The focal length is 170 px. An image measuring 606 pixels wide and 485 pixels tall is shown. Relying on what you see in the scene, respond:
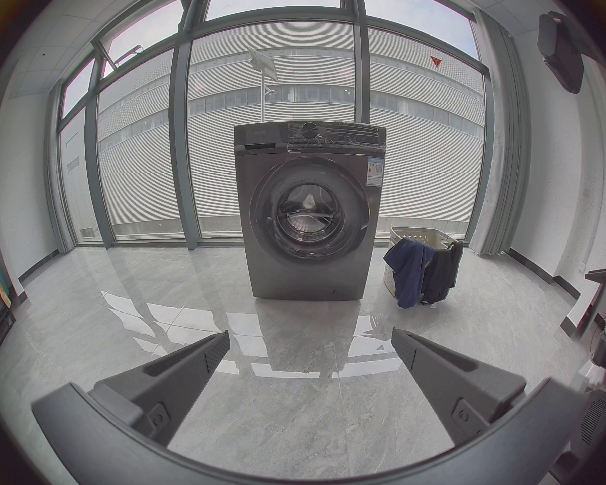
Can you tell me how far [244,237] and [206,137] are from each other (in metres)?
1.111

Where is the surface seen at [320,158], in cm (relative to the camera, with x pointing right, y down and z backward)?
(6.4, -31.1, -60.6)

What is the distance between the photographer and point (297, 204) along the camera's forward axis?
69.4cm

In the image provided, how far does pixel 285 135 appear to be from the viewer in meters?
0.573

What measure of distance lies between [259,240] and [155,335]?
70.4 cm

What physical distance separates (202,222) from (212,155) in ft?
2.066

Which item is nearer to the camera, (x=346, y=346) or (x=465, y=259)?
(x=346, y=346)

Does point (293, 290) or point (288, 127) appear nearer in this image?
point (288, 127)

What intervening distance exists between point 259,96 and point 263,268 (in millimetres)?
1284

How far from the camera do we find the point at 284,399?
0.450 m

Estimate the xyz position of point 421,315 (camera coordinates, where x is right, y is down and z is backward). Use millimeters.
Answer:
(614, 379, -752)

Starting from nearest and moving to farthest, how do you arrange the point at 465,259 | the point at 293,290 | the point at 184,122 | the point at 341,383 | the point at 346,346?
the point at 341,383 → the point at 346,346 → the point at 293,290 → the point at 184,122 → the point at 465,259

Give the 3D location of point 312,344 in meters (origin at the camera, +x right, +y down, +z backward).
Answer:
(0.038, 0.422, -0.659)

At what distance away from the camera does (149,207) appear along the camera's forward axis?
1437 millimetres

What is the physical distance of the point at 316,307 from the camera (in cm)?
85.5

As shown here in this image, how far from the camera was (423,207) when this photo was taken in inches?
57.12

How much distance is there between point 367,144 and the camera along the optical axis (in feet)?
1.864

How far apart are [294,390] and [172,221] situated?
70.40 inches

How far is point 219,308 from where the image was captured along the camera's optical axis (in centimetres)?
83.1

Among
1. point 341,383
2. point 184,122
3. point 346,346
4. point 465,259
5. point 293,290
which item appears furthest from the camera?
point 465,259

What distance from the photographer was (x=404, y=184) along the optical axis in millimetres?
1372

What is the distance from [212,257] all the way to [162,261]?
48.6 cm
